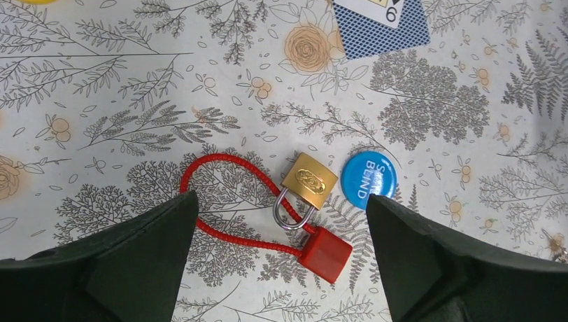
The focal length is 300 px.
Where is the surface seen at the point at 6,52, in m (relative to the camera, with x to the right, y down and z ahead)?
(-0.184, -0.072, 0.201)

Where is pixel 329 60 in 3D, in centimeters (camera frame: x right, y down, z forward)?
(3.9, -8.4, 25.3)

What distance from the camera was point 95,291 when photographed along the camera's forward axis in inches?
2.79

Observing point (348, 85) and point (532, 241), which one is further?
point (532, 241)

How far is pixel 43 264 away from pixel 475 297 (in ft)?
0.304

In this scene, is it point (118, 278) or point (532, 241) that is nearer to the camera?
point (118, 278)

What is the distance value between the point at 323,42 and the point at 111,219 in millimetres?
214

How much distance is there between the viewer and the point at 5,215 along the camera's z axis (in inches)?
7.82

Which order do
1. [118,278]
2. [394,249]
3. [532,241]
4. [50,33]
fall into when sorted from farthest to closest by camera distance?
[532,241], [50,33], [394,249], [118,278]

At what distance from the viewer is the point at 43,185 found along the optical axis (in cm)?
20.4

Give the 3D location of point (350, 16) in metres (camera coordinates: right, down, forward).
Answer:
(0.057, -0.124, 0.258)

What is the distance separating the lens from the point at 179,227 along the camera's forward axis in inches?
4.96

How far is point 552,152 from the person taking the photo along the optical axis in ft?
1.009

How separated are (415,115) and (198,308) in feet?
0.800

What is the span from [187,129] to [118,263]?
0.156 meters

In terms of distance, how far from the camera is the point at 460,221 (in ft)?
0.919

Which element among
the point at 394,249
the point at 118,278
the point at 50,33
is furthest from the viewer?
the point at 50,33

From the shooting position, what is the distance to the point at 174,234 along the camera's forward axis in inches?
4.77

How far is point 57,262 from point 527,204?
0.379 meters

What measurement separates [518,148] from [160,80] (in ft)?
1.114

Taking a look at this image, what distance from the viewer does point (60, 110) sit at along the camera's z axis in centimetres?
20.7

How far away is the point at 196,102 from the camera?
228 mm

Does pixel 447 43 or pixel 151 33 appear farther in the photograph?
pixel 447 43
